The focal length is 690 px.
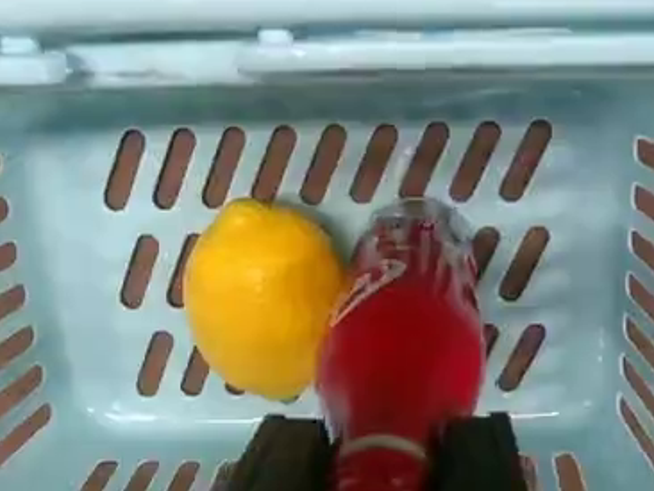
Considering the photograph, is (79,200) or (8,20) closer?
(8,20)

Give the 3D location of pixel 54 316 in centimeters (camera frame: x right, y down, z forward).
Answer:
(-12.2, 3.2, 33.4)

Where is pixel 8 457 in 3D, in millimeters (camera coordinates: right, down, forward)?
(-130, 88, 309)

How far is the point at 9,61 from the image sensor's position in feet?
0.417

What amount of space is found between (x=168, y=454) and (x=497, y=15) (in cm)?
28.8

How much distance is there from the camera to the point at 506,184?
29.2 cm

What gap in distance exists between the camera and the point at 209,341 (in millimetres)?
282

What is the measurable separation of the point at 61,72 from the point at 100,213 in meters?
0.201

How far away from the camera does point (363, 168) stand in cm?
30.0

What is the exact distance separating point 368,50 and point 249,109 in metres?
0.190

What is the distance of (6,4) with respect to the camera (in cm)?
12.0

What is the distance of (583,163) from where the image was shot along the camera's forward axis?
0.928ft

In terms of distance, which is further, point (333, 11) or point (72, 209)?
point (72, 209)

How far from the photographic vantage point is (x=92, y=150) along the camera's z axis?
12.43 inches

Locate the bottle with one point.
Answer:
[406,347]

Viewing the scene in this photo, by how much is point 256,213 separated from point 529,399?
0.157m

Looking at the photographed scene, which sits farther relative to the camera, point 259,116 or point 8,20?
point 259,116

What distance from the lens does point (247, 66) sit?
0.124 metres

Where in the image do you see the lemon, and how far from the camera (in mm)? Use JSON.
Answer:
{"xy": [265, 299], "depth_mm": 267}
